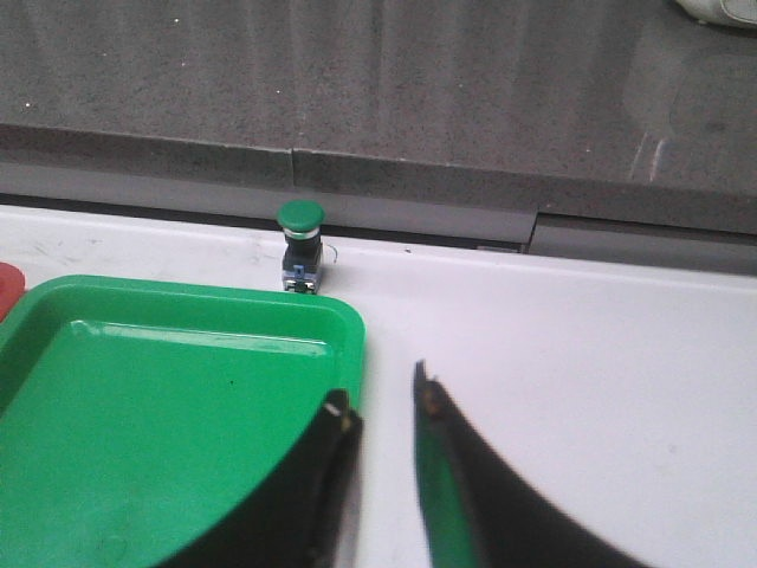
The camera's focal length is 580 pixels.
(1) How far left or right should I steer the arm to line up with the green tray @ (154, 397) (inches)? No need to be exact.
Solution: 6 in to the left or so.
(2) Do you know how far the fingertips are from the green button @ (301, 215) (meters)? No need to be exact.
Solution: 0.37 m.
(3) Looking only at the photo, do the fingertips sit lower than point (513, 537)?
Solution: No.
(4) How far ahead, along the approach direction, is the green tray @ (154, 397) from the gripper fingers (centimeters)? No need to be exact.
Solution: That'd be 26 cm.
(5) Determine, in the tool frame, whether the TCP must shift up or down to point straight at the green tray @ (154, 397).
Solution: In the gripper's own frame, pointing straight at the green tray @ (154, 397) requires the gripper to move down.
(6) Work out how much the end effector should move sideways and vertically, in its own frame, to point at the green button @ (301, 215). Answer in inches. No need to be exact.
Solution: It's 3 in to the left and 2 in down.
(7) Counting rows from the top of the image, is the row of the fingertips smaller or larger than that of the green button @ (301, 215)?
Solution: The row number is larger for the fingertips.
